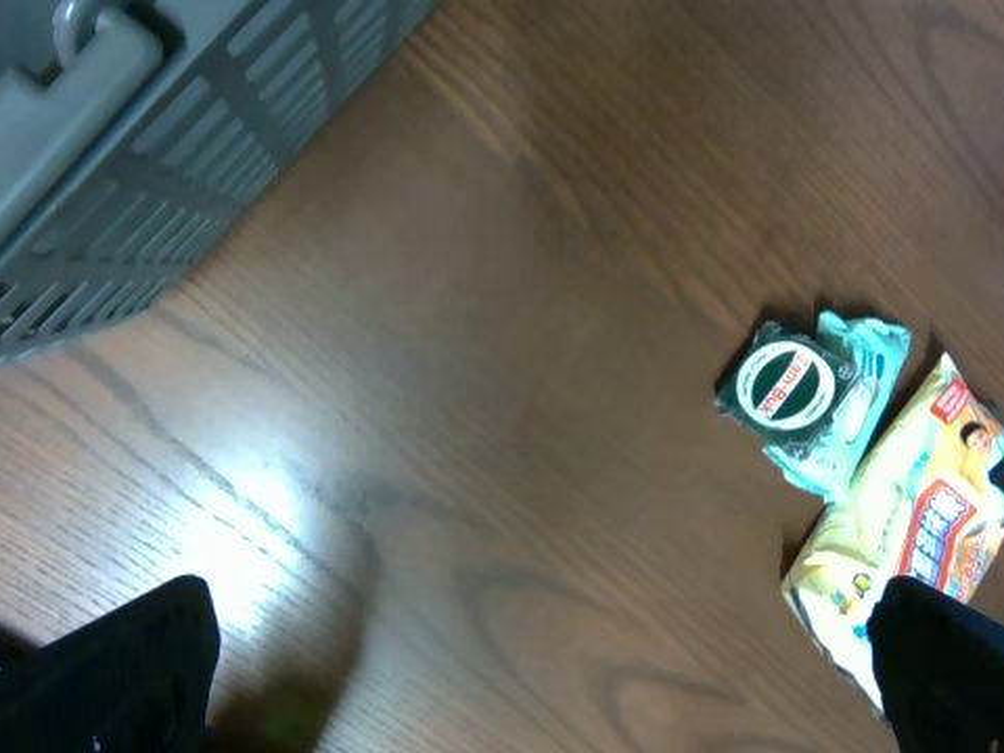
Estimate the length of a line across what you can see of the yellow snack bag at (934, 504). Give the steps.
Physical size ≈ 18.8 cm
Edges: (822, 650), (999, 421)
Size in the image = √((999 − 822)² + (650 − 421)²) = 289 px
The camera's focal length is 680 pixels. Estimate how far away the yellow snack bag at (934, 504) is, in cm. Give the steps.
Depth = focal length × physical size ÷ size in the image = 680 × 18.8 ÷ 289 = 44.2 cm
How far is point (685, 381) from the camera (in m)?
0.435
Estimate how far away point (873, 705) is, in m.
0.482
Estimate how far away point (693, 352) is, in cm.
43.4
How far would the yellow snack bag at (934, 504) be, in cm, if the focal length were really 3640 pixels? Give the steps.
Depth = focal length × physical size ÷ size in the image = 3640 × 18.8 ÷ 289 = 236.8 cm
